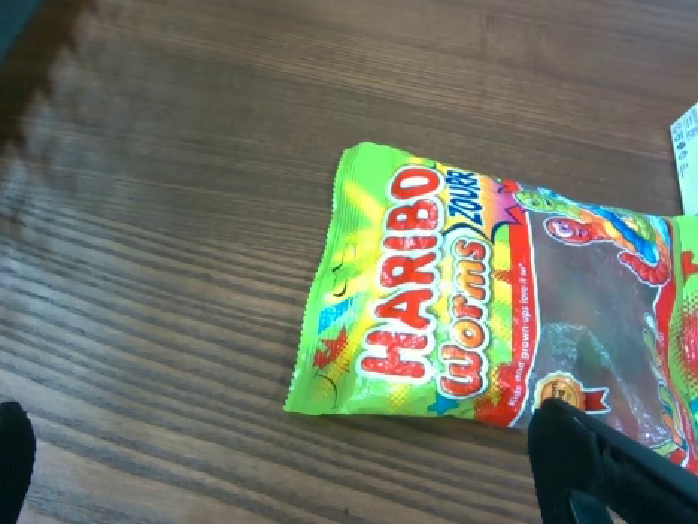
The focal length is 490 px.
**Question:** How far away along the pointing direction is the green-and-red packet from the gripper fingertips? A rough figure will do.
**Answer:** 3 inches

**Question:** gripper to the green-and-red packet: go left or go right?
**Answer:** right

